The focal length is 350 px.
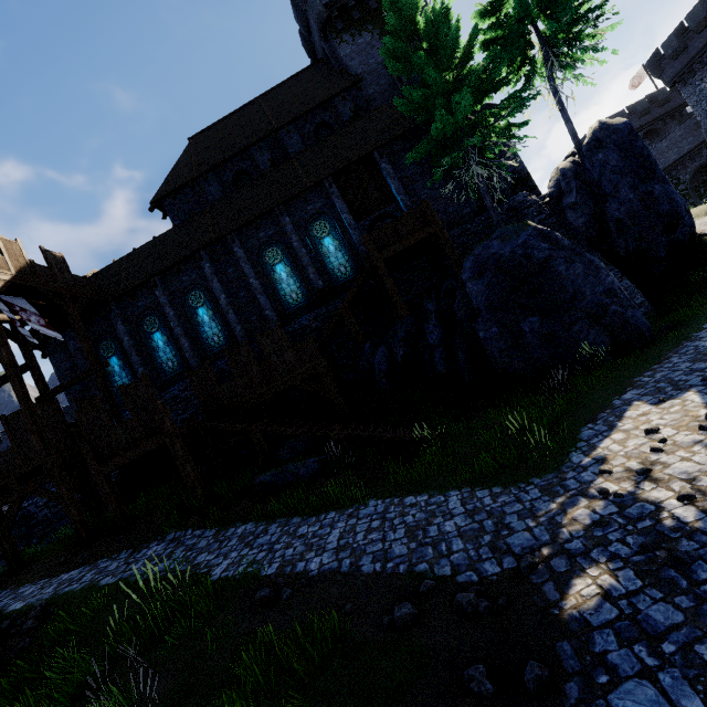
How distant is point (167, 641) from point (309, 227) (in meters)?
17.7

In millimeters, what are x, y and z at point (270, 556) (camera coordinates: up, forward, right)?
(-4641, 8094, -1910)

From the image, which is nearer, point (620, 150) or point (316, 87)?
point (620, 150)

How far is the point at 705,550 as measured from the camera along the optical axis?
4.12 m

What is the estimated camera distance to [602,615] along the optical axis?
3.99 metres

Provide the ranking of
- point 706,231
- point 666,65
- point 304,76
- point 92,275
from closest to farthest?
point 706,231
point 92,275
point 304,76
point 666,65

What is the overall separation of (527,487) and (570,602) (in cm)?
314

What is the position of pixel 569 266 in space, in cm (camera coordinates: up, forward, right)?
(315, 1283, 784)

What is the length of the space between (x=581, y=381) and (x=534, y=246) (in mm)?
5061

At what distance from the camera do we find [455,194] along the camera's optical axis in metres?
16.7

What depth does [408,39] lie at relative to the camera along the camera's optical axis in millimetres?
15867

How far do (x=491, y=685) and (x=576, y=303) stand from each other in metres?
12.7

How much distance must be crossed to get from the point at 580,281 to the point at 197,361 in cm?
1818

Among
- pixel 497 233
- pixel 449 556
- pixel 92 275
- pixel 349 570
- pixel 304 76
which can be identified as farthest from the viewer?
pixel 304 76

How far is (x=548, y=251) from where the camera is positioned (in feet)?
42.2

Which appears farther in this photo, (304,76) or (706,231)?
(304,76)

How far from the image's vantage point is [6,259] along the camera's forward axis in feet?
49.3

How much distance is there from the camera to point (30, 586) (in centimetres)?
1091

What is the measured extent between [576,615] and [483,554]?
1803 millimetres

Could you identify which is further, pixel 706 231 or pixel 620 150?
pixel 706 231

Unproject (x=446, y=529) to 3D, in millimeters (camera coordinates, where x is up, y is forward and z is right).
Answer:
(-3415, 6852, 1809)

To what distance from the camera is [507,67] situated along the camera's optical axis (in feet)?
54.3

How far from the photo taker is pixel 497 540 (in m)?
6.04
